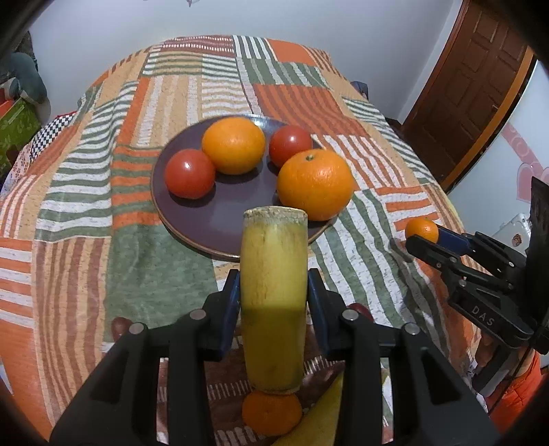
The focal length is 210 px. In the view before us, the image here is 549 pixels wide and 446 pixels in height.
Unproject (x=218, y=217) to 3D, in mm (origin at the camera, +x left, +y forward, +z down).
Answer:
(50, 182, -4)

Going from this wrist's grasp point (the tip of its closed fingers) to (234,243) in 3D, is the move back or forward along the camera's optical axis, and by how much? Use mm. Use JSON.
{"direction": "forward", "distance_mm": 35}

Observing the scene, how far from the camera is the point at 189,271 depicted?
15.1cm

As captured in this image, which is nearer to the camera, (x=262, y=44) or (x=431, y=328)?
(x=431, y=328)

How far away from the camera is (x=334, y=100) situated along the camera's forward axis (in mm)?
374

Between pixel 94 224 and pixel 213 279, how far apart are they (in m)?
0.142

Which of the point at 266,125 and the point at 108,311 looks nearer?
the point at 108,311

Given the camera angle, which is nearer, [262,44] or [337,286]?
[337,286]

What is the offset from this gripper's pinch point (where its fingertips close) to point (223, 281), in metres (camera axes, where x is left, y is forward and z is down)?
(0.039, 0.019, 0.010)

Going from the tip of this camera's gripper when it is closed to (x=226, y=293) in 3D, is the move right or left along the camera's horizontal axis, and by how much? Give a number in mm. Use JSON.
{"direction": "left", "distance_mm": 23}

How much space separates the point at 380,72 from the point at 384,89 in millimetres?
204

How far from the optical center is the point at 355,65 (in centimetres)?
117.2

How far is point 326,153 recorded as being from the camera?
167mm

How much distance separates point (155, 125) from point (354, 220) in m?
0.274

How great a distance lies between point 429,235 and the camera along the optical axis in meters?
0.149

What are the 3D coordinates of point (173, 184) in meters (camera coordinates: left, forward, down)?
(0.086, 0.161, -0.031)

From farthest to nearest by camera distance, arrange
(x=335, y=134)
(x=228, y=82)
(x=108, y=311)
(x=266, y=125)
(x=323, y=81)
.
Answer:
1. (x=323, y=81)
2. (x=228, y=82)
3. (x=335, y=134)
4. (x=266, y=125)
5. (x=108, y=311)

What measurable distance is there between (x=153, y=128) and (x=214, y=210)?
162mm

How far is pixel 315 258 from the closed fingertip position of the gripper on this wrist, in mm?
55

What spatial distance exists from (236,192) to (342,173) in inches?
3.96

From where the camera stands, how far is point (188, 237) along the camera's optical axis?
15.4cm

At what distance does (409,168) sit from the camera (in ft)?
0.920

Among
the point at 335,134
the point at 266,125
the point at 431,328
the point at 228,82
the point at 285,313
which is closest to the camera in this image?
the point at 285,313

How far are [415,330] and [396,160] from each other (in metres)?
0.295

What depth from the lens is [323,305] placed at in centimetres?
8.4

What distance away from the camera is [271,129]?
246 millimetres

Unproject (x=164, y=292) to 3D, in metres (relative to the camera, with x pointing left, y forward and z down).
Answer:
(0.084, 0.139, 0.054)
